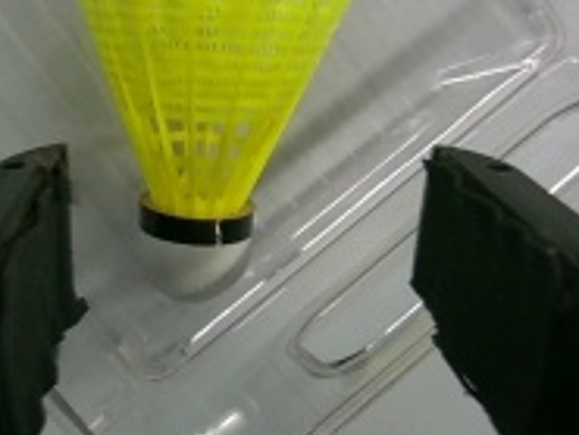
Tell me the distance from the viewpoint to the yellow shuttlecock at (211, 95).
I'd say 13.8 centimeters.

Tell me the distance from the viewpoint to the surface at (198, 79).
I'd say 13.7 centimeters.

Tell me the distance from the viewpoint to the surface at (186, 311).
I'd say 18.3 centimeters.

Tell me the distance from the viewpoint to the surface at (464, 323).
I'd say 9.9 centimeters.

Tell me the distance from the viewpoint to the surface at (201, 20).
I'd say 13.2 centimeters.

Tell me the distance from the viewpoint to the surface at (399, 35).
I'd say 19.3 centimeters.

